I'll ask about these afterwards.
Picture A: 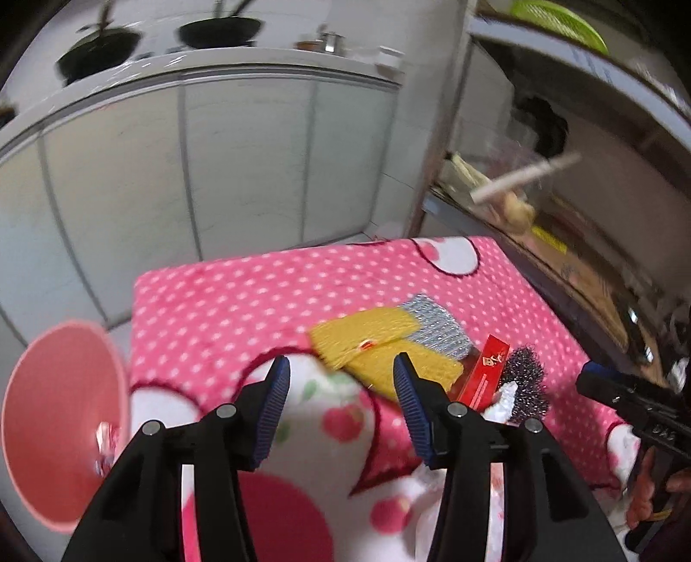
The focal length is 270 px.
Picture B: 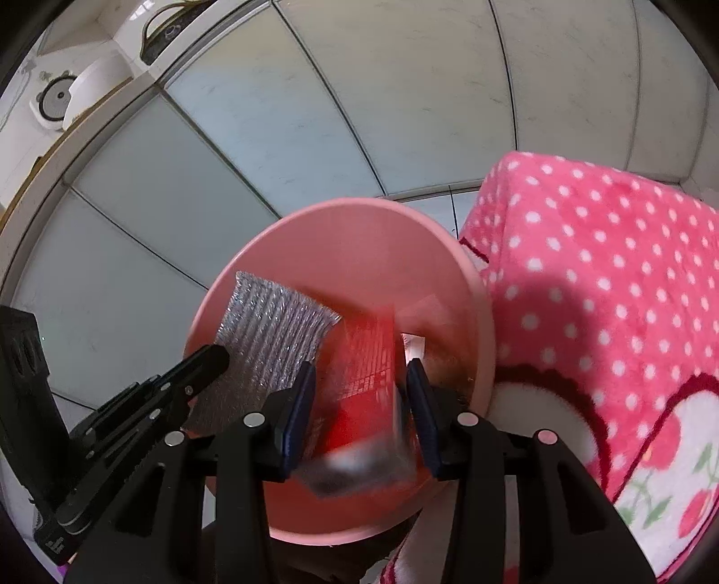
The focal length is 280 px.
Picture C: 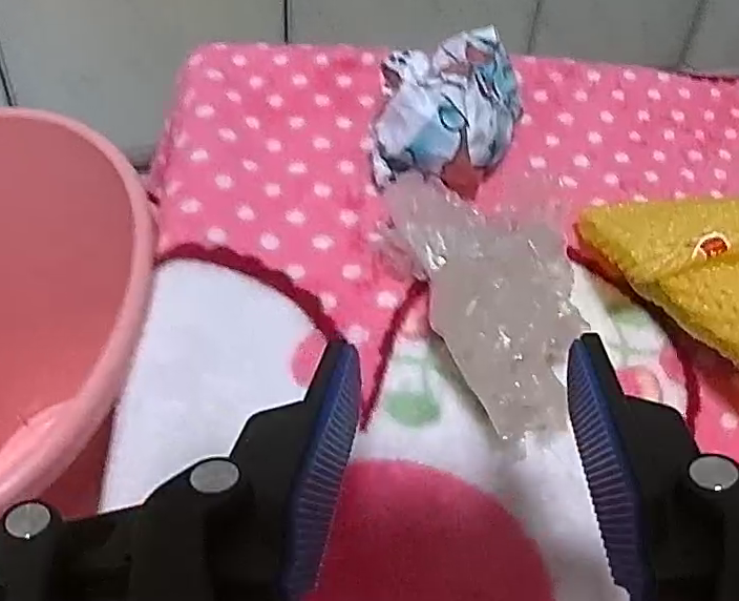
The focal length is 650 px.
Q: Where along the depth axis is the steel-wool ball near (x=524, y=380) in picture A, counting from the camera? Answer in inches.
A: The distance between the camera and the steel-wool ball near (x=524, y=380) in picture A comes out to 7.3 inches.
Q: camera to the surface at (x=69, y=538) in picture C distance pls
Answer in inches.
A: The estimated depth of the surface at (x=69, y=538) in picture C from the camera is 3.2 inches.
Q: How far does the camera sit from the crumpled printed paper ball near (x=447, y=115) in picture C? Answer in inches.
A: The crumpled printed paper ball near (x=447, y=115) in picture C has a depth from the camera of 9.2 inches.
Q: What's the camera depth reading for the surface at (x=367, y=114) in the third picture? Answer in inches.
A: Along the camera's viewing axis, the surface at (x=367, y=114) in the third picture is 11.3 inches out.
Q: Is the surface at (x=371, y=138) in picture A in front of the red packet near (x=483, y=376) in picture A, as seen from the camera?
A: No
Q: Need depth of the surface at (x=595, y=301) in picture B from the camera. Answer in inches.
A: The distance between the camera and the surface at (x=595, y=301) in picture B comes out to 3.7 inches.
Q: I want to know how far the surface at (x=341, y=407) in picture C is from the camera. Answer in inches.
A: The distance between the camera and the surface at (x=341, y=407) in picture C comes out to 4.4 inches.
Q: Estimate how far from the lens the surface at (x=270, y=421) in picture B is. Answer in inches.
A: Along the camera's viewing axis, the surface at (x=270, y=421) in picture B is 3.1 inches out.
